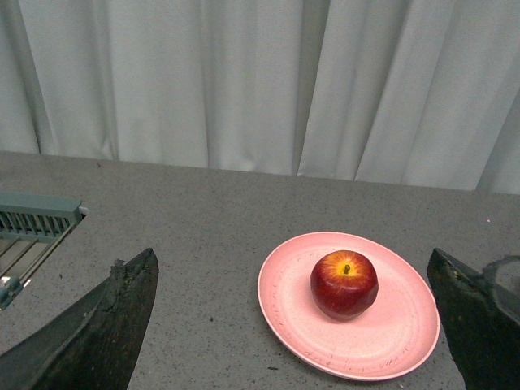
Q: how far ahead along the gripper direction is the plate near (390,326)
In centimeters, please. A rough figure will do.
A: 19
Q: Compute the depth of the apple near (343,283) in camera coordinates. In centimeters, please. A rough figure will do.
A: 37
Q: Camera view: the apple near (343,283) left or right of the gripper?
A: right
Q: The plate near (390,326), relative to the gripper: left side or right side?
A: right
